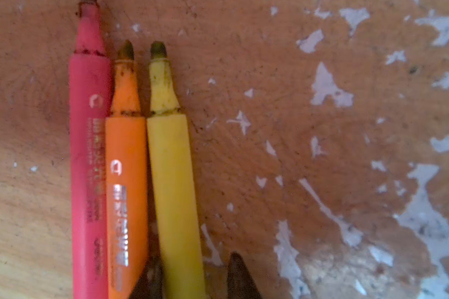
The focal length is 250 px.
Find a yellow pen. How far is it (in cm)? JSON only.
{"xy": [168, 142], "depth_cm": 8.8}
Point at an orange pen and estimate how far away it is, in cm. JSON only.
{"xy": [126, 140], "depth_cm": 9.2}
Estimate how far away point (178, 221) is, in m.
0.088
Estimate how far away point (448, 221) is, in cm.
8.6
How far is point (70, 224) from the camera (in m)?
0.112
